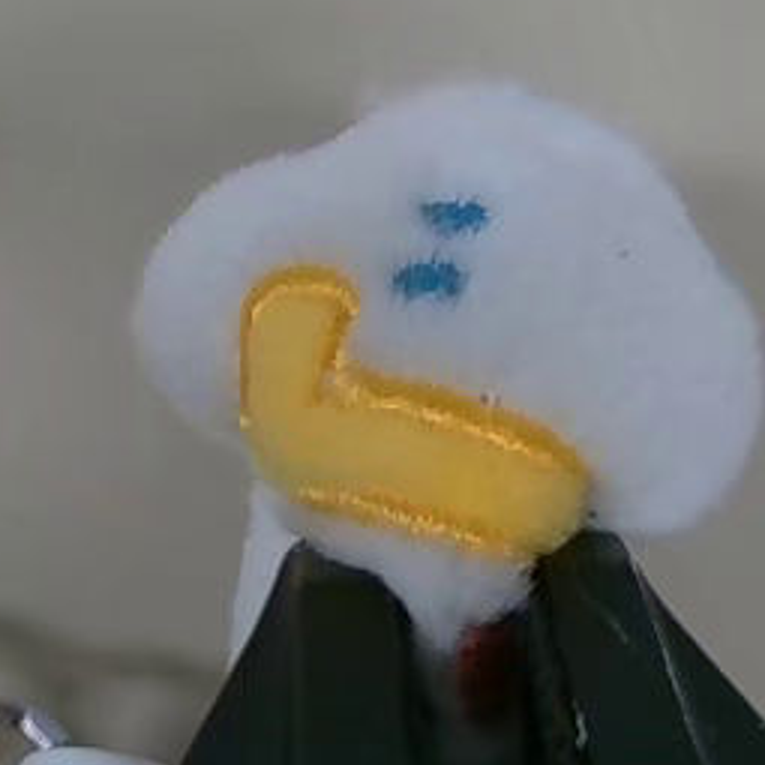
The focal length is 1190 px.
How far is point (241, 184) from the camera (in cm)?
9.1
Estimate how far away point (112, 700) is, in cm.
12.3
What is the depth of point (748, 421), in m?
0.090
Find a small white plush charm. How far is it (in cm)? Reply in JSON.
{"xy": [460, 325], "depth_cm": 8.2}
